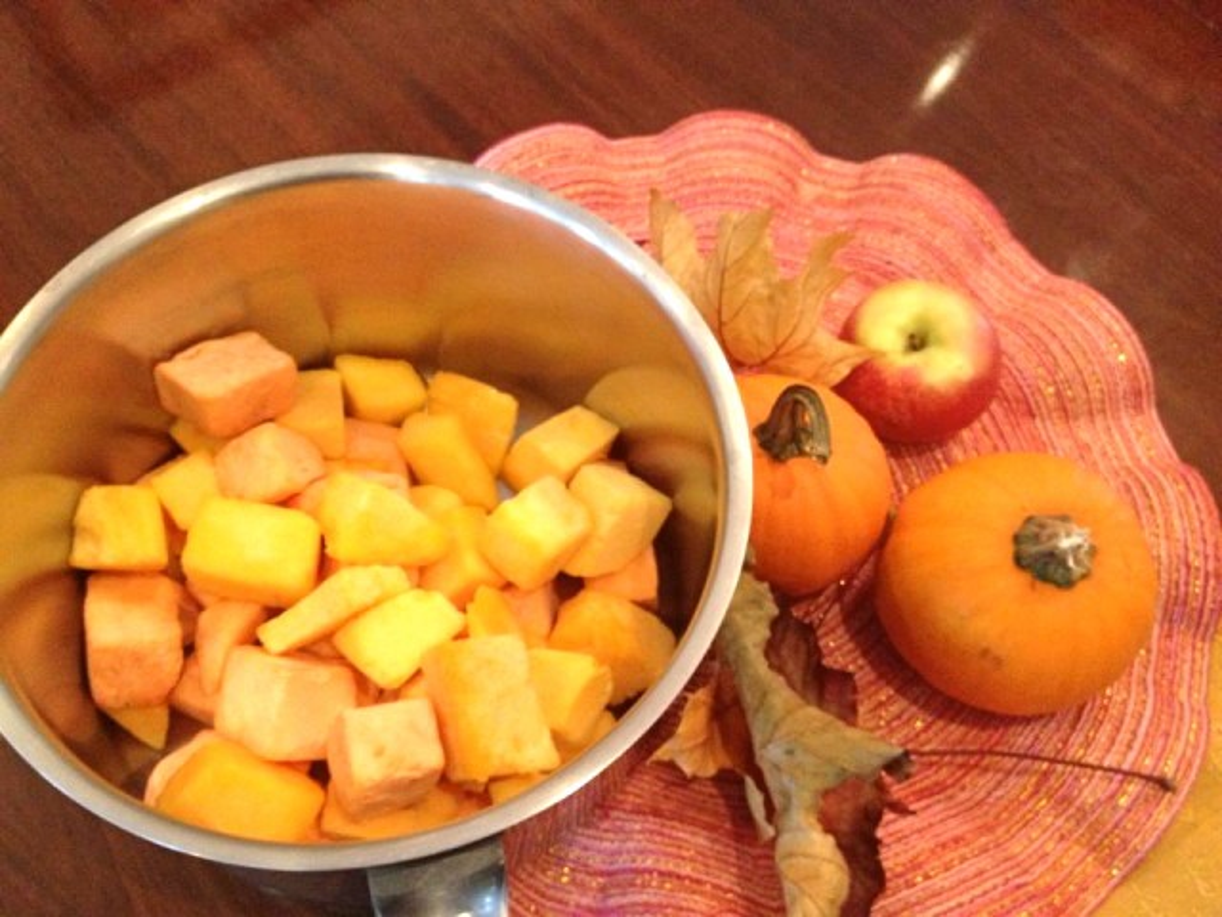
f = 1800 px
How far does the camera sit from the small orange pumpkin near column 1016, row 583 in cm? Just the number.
76.1

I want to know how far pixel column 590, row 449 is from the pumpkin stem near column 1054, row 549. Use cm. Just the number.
20.2

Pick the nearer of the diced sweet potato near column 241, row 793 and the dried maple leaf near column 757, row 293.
diced sweet potato

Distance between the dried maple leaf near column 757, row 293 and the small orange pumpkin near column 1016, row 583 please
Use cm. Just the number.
17.1

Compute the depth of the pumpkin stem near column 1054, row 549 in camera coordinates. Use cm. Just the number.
74.9

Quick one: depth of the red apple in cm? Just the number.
82.3

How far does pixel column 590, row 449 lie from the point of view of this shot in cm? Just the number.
79.1

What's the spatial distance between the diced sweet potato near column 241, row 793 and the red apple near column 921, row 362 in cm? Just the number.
35.7

